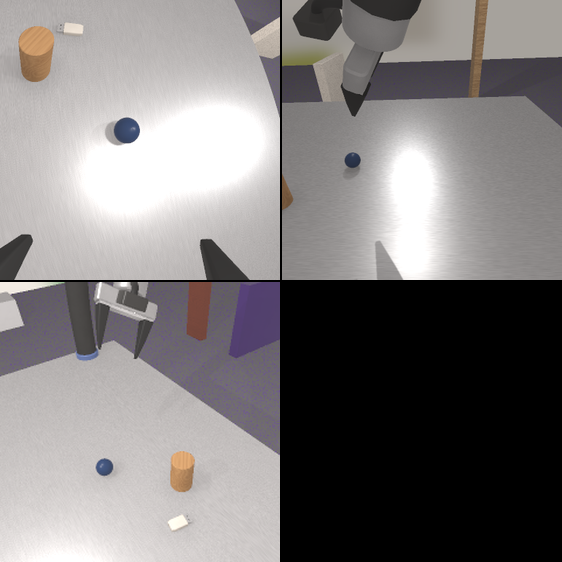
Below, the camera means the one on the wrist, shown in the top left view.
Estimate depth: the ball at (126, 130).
Its depth is about 12.6 in.
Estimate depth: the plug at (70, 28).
Its depth is about 13.4 in.
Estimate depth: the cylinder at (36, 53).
Its depth is about 9.6 in.
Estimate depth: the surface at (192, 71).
Its depth is about 17.7 in.
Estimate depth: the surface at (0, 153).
Its depth is about 10.8 in.
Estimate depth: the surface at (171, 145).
Its depth is about 15.4 in.
